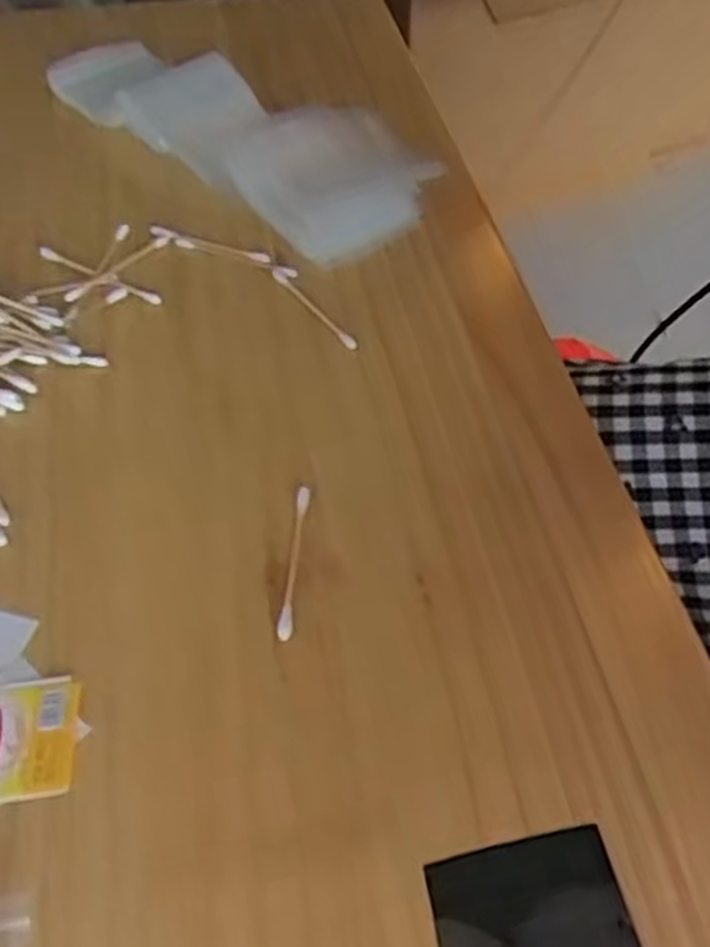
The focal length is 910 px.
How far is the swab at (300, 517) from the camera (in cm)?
36.4
